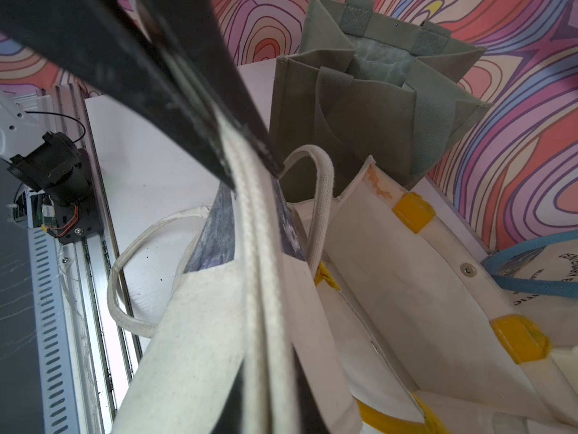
Looking through the camera, the cream bag at (407, 282) is about 36.0 centimeters away.
Of point (286, 390) and point (42, 229), the one farther from the camera is point (42, 229).
From the lens, point (32, 370) is about 33.5 centimeters away.
